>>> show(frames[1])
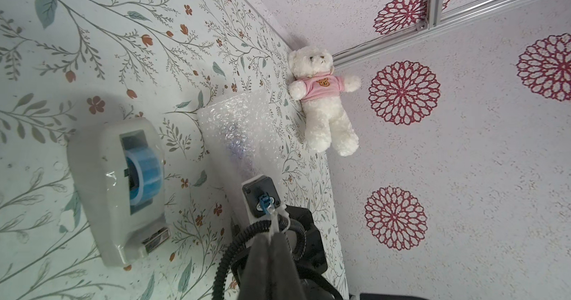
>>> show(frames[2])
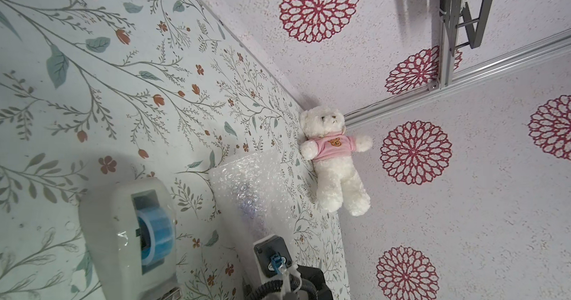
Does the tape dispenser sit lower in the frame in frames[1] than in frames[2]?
no

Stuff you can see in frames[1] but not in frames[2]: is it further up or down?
down

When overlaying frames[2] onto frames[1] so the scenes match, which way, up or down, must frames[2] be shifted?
up

